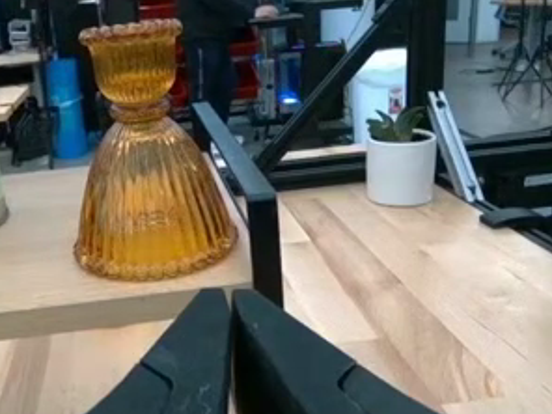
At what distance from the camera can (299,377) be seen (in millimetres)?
71

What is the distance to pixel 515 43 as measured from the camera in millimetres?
3997

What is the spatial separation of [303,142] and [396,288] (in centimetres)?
35.9

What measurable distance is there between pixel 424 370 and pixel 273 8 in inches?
120.74

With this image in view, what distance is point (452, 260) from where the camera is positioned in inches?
22.88

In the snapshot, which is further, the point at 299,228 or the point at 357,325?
the point at 299,228

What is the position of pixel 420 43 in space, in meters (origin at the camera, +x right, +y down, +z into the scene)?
(0.169, -0.196, 0.764)

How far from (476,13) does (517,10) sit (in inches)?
9.93

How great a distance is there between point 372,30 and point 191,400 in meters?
0.743

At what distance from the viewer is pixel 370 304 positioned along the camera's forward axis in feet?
1.658

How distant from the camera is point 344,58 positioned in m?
0.769

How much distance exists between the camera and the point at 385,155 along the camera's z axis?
711 millimetres

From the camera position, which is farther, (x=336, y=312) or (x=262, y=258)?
(x=336, y=312)

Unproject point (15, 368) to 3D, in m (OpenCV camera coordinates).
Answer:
(-0.198, 0.124, 0.434)

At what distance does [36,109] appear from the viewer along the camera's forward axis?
2839mm

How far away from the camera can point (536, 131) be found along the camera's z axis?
882mm

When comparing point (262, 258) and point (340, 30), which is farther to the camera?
point (340, 30)
